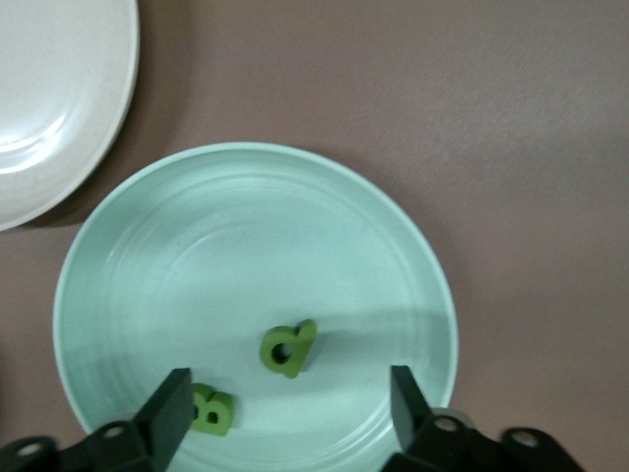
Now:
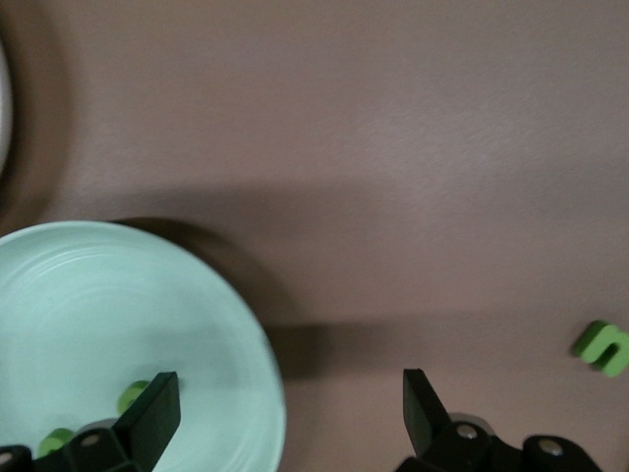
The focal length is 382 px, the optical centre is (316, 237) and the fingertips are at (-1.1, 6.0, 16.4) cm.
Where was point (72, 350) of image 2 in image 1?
[203, 299]
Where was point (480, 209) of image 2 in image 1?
out of view
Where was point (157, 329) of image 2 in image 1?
[297, 268]
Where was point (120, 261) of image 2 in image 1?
[256, 193]
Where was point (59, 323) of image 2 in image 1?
[188, 269]
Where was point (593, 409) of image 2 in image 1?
out of view
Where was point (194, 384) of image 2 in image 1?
[340, 332]
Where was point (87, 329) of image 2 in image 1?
[220, 274]
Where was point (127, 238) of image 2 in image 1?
[269, 164]
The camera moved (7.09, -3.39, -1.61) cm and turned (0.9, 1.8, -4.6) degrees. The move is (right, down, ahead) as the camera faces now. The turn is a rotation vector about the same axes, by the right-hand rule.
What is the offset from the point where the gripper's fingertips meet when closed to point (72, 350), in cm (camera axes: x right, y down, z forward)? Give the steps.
Match in image 1: (203, 299)
Lens distortion: small
Corrected for the turn = (203, 299) rotated by (-0.9, -1.8, 4.6) degrees = (185, 296)
Disparity in x = 185 - 72 = 113 px
Pixels from centre = 185 - 316 = -131 px
Depth = (focal length · move right - pixels from centre · move ahead) / disparity = (382 · 7.09 - (-131) · (-1.61)) / 113 = (2708.38 - 210.91) / 113 = 2497.47 / 113 = 22.1 cm
Right of the camera ≈ -14.3 cm
Down from the camera ≈ 6.6 cm
Offset = (right, down, depth) - fingertips = (-14.3, 6.6, 22.1) - (-1.1, 6.0, 16.4) = (-13.2, 0.6, 5.7) cm
Between the fingers? no
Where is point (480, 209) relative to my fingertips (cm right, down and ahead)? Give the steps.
Match in image 1: out of view, so can't triangulate
Depth ≈ 20.2 cm
Right of the camera = (x - centre x) · depth / focal length = (480 - 316) · 20.2 / 382 = 8.7 cm
Down from the camera = (y - centre y) · depth / focal length = (209 - 237) · 20.2 / 382 = -1.5 cm
Offset = (right, down, depth) - fingertips = (8.7, -1.5, 20.2) - (-1.1, 6.0, 16.4) = (9.8, -7.5, 3.8) cm
Between the fingers? no
